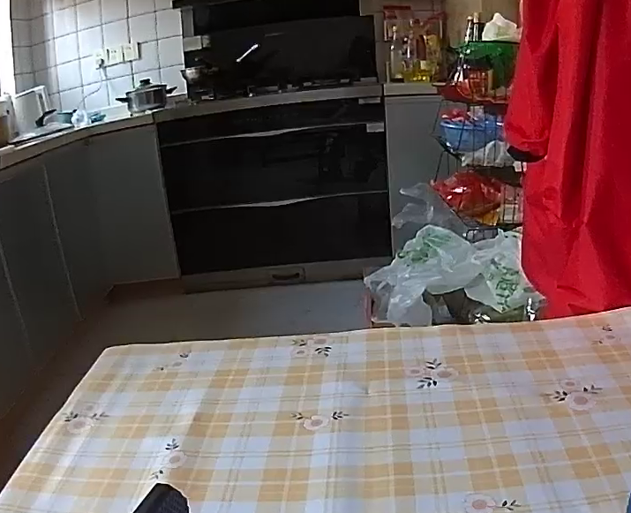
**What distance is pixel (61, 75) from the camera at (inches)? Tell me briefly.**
Pixel (61, 75) appears at a camera distance of 101.5 in.

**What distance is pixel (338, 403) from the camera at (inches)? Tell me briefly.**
Pixel (338, 403) appears at a camera distance of 24.9 in.

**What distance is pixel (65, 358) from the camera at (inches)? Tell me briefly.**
Pixel (65, 358) appears at a camera distance of 72.5 in.

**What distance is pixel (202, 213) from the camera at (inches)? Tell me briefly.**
Pixel (202, 213) appears at a camera distance of 87.6 in.

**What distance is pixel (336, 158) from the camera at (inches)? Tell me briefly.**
Pixel (336, 158) appears at a camera distance of 83.5 in.

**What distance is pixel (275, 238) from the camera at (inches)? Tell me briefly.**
Pixel (275, 238) appears at a camera distance of 88.6 in.

